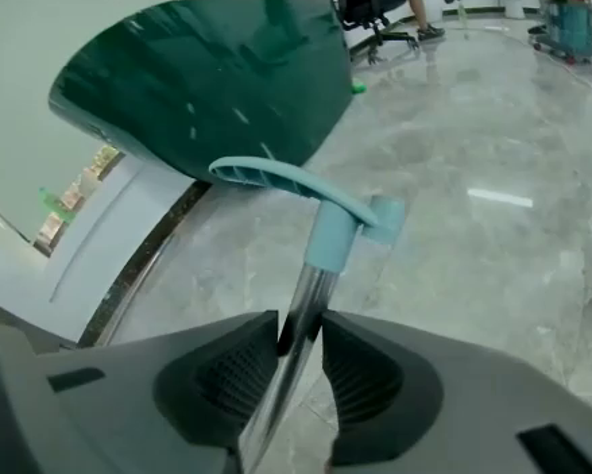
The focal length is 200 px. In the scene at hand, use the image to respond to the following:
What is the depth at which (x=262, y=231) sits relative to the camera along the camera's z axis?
0.663m

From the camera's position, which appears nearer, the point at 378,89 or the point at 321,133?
the point at 321,133

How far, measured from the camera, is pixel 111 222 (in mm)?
804

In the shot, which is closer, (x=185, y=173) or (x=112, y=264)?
(x=185, y=173)

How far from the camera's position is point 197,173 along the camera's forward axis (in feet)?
2.062

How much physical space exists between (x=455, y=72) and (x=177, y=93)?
1.258m

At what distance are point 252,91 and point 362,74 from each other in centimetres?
113.6

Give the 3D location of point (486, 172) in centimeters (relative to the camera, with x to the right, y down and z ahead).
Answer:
(48.2, -15.3, 38.4)

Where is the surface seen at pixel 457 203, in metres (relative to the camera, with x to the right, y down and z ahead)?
(0.375, -0.071, 0.393)

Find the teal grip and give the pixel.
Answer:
[329, 209]

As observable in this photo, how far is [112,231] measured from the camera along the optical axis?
2.686 feet

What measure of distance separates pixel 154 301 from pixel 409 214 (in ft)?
3.220

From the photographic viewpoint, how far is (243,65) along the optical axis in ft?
1.333

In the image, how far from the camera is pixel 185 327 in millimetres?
591

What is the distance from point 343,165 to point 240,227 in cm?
42.8

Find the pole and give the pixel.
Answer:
(304, 311)

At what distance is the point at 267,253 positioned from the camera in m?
0.599

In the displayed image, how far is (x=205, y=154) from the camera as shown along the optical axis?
0.544 metres

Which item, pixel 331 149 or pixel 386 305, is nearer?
pixel 386 305
